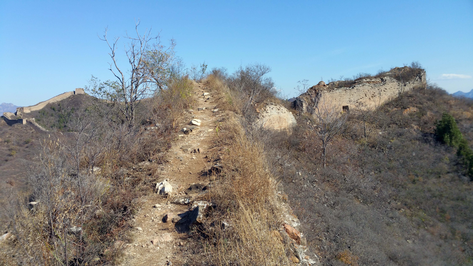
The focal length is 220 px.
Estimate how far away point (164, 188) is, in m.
3.543
